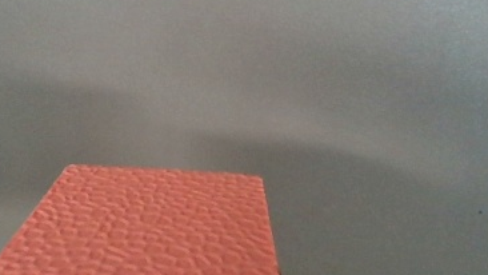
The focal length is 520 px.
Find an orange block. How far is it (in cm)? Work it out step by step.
Pixel: (148, 259)
Opposite edges: (1, 252), (278, 274)
Size in pixels = sqrt((278 - 1)^2 + (274 - 252)^2) = 278 px
Actual size: about 6.2 cm
Distance from the camera = focal length * actual size / size in pixels = 520 * 6.2 / 278 = 11.6 cm
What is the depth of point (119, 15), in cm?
24.9
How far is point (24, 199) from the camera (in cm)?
27.5
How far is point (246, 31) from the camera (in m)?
0.248
